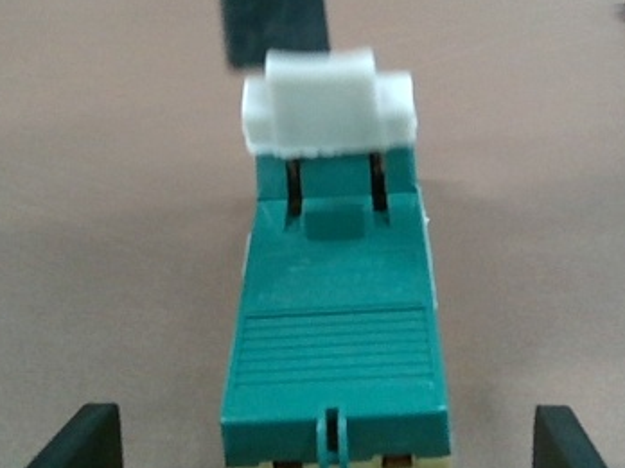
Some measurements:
> How far off is the load switch @ (336, 320) from whoever took this picture?
14.9 cm
> If I'm looking through this camera, how far away is point (325, 440)?
13.1 cm
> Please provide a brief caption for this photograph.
Teal switch with white handle on brown surface
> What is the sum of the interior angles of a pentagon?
540 degrees
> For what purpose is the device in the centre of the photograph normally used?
It is normally used to connect or disconnect an electrical circuit.
> Let me know the depth of the white toggle @ (327, 106).
17.1 cm
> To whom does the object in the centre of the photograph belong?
The photograph does not reveal its owner.
> What is the distance between the camera and point (207, 133)?
28.1 cm
